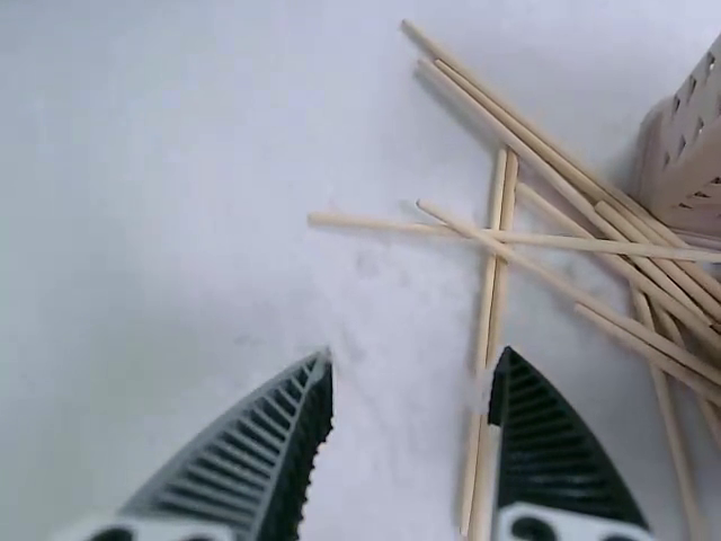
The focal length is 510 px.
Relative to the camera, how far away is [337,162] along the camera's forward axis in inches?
9.71

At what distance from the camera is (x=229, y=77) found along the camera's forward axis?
25.9 centimetres

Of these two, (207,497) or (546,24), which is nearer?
(207,497)

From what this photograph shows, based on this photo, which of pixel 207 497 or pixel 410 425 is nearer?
pixel 207 497

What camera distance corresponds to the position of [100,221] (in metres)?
0.261

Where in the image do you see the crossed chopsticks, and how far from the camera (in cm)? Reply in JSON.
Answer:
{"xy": [563, 215], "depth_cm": 22.9}

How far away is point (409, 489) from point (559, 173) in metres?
0.158

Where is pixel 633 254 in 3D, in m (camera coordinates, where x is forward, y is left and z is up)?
(0.224, -0.124, 0.004)

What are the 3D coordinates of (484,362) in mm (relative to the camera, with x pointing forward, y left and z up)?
(230, -61, -44)

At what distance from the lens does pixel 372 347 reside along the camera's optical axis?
0.780ft

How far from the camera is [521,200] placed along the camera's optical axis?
23.3cm

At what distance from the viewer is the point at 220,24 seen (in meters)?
0.263

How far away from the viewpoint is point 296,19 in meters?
0.256

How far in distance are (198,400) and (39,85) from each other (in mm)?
189

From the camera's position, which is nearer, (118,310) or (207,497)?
(207,497)

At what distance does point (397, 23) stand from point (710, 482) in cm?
24.9

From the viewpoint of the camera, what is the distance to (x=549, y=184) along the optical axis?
0.231m

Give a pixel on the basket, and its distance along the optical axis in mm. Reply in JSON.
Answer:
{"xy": [687, 135], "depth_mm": 190}
